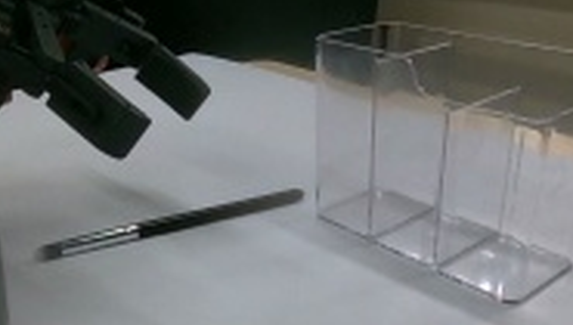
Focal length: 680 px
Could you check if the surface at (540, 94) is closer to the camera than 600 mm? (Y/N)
Y
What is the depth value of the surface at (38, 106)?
574 mm
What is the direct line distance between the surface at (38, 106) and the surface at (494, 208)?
422 mm
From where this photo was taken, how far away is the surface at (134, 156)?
462 mm
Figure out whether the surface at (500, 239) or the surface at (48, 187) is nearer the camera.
The surface at (500, 239)
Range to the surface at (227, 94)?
604 mm
